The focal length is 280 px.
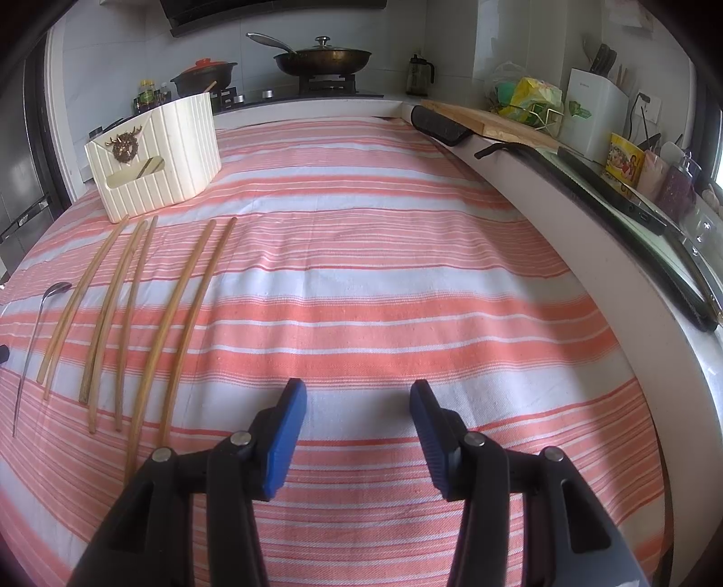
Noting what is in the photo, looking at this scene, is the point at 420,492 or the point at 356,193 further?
the point at 356,193

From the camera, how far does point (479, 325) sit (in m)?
0.146

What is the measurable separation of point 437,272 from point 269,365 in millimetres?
120

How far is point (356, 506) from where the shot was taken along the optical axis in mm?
90

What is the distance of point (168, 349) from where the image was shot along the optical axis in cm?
13.6

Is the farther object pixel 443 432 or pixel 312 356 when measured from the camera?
pixel 312 356

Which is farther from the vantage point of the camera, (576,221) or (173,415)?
(576,221)

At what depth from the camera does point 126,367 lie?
124 millimetres

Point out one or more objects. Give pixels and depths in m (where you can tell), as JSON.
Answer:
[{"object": "holder", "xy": [154, 163], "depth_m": 0.217}, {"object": "spoon", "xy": [57, 287]}, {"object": "cutting board", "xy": [488, 120]}, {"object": "white knife block", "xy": [597, 113]}]

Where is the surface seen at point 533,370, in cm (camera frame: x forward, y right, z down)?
(12.7, 9.6, 3.2)

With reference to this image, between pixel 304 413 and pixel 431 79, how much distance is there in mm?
1203

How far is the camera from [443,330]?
5.73 inches

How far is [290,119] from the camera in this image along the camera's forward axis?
55.8 centimetres

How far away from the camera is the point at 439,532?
8.0cm

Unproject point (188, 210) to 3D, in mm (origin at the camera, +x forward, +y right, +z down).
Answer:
(249, -184, -112)

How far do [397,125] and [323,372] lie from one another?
1.997ft

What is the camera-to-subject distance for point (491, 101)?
0.549 metres

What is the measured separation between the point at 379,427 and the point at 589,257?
0.625ft
